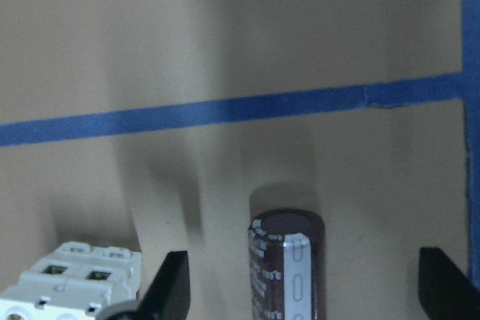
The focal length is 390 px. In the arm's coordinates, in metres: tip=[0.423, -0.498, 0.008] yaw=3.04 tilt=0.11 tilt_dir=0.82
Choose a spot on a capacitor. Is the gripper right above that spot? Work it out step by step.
Capacitor: pixel (285, 261)
Going straight down, the gripper lands at: (300, 259)
Offset right in the image: about -0.006 m
Offset up in the image: about 0.010 m
Image right, in the arm's axes = (cos(yaw), sin(yaw)) = (cos(3.04), sin(3.04)) = (-0.995, 0.101)
Image up, in the arm's axes = (-sin(yaw), cos(yaw)) = (-0.101, -0.995)
Move = offset right * image right + offset up * image up = -0.006 * (-0.995, 0.101) + 0.010 * (-0.101, -0.995) = (0.005, -0.011) m
Target = tip + move = (0.423, -0.498) + (0.005, -0.011) = (0.428, -0.509) m
Length of the move = sqrt(0.005^2 + (-0.011)^2) = 0.012 m
Lined up (within 0.02 m)? 0.012 < 0.02, so yes
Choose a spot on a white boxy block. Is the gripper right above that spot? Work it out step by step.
White boxy block: pixel (68, 282)
Going straight down, the gripper lands at: (300, 259)
Offset right in the image: about -0.088 m
Offset up in the image: about 0.001 m
Image right, in the arm's axes = (cos(yaw), sin(yaw)) = (cos(3.04), sin(3.04)) = (-0.995, 0.101)
Image up, in the arm's axes = (-sin(yaw), cos(yaw)) = (-0.101, -0.995)
Move = offset right * image right + offset up * image up = -0.088 * (-0.995, 0.101) + 0.001 * (-0.101, -0.995) = (0.087, -0.010) m
Target = tip + move = (0.423, -0.498) + (0.087, -0.010) = (0.510, -0.508) m
Length of the move = sqrt(0.087^2 + (-0.010)^2) = 0.088 m
Lined up (within 0.02 m)? 0.088 >= 0.02, so no
